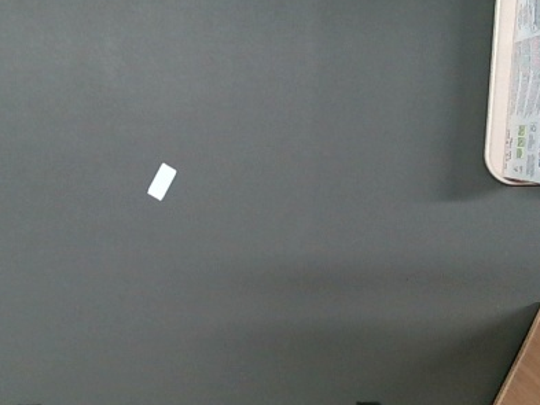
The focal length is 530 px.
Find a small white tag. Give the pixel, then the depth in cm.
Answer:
(162, 181), 57.2 cm

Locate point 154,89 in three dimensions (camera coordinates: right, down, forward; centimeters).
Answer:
(-12.1, -11.7, 55.9)

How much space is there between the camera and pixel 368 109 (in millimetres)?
579

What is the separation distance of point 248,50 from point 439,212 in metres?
0.270

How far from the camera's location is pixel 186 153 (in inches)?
22.43

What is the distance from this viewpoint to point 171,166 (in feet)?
1.872

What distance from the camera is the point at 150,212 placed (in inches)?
22.62

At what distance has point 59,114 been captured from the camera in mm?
555

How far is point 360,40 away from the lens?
1.867 ft

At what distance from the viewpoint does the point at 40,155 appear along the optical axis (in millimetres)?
559

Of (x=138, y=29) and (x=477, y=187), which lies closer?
(x=138, y=29)

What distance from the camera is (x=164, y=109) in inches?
22.13

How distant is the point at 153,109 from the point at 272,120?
4.98 inches

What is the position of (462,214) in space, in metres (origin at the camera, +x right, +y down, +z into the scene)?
(0.211, 0.014, 0.600)

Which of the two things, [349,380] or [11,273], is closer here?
[11,273]

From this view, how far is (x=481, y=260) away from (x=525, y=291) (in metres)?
0.065

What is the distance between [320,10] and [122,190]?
0.279 meters
